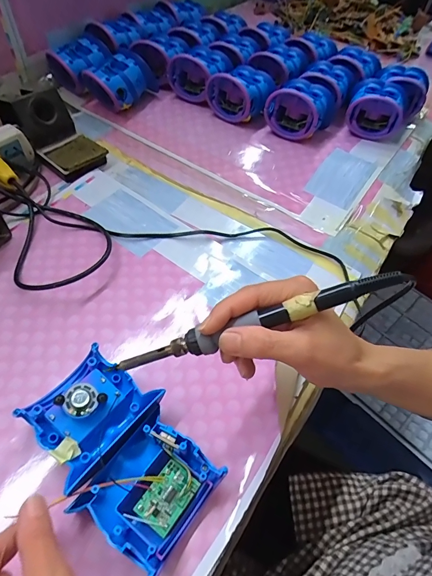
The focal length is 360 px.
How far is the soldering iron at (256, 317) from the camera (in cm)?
24.5
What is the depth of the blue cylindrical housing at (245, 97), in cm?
57.0
